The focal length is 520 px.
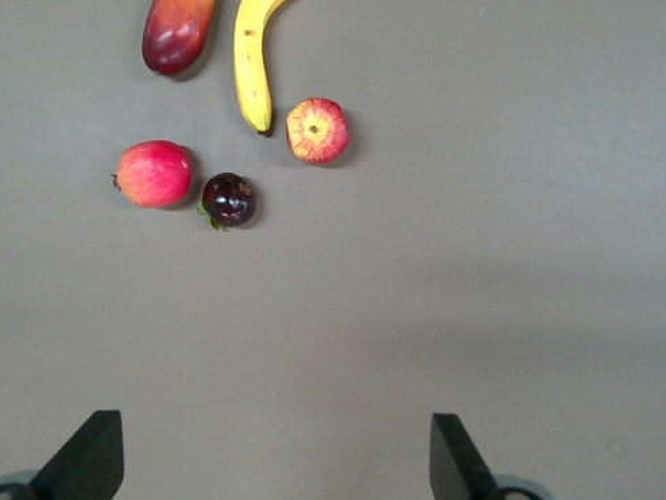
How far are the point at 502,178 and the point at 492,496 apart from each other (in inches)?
21.16

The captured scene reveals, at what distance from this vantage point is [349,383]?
63.3cm

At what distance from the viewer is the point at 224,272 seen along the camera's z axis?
620mm

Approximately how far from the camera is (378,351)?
629 millimetres

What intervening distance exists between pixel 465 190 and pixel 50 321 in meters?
0.526

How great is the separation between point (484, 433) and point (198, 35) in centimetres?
56.5

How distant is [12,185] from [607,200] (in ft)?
2.297

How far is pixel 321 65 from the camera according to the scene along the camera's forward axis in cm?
59.5

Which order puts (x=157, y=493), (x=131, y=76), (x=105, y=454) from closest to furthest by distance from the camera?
1. (x=105, y=454)
2. (x=131, y=76)
3. (x=157, y=493)

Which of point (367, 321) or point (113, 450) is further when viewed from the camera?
point (367, 321)

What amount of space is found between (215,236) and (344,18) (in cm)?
29.2

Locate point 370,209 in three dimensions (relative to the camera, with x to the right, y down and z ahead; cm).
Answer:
(4.2, -4.7, 61.1)

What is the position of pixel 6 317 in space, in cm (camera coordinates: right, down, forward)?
(-40.7, 8.4, 62.8)

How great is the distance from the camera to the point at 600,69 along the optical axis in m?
0.592

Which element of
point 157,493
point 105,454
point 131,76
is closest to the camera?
point 105,454

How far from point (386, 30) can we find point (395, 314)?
0.327 m

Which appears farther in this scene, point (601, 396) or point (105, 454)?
point (601, 396)

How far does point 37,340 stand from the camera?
0.631 metres

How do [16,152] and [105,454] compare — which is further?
[16,152]

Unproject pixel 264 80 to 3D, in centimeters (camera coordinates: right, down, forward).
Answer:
(-7.5, -18.7, 57.0)

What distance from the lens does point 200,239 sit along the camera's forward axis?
2.022 feet

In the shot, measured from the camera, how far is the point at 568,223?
24.00 inches

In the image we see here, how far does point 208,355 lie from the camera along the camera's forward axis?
24.85 inches
